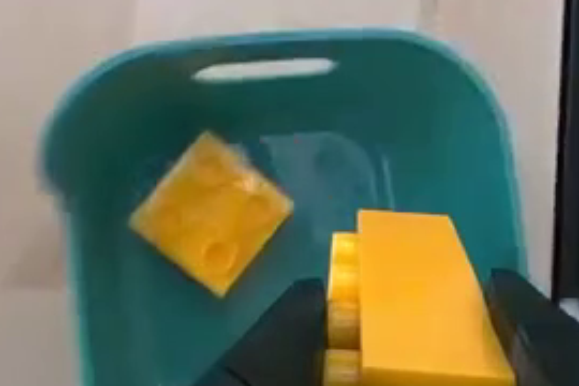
(1) Planning a pinch grasp: is the yellow brick at (211, 215) narrower than the 6.5 cm finger gap?
Solution: yes
